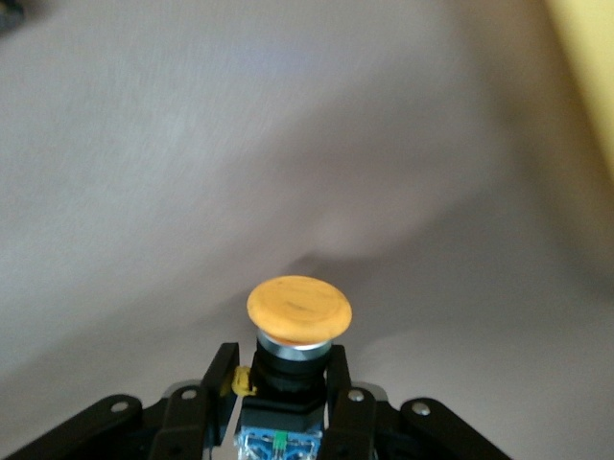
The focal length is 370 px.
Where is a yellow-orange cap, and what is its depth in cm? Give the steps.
Location: (295, 309)
Opposite edges: (247, 309), (350, 309)
Apparent size = 350 - 247 = 103 px
Physical size ~ 3.8 cm
Distance from the camera = focal length * physical size / apparent size = 370 * 3.8 / 103 = 13.7 cm
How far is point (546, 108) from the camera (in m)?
0.156
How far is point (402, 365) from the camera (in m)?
0.193
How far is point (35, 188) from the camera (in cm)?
17.0
